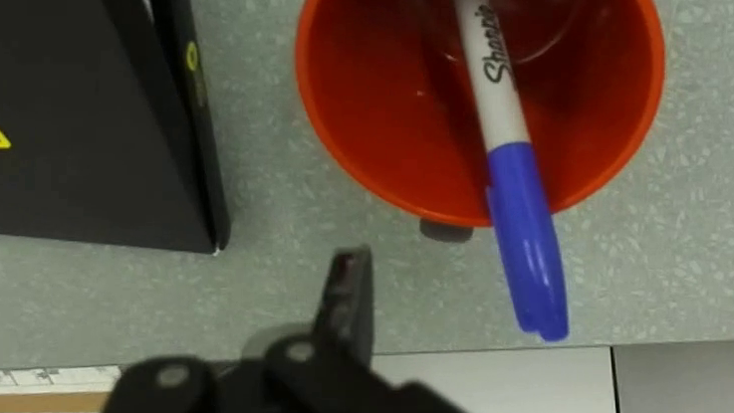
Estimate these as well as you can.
Find the blue pen. Give the pixel, then the depth in m.

x=527, y=238, 0.177m

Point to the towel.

not in this picture

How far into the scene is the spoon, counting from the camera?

not in frame

closer one? pixel x=325, y=365 / pixel x=406, y=258

pixel x=325, y=365

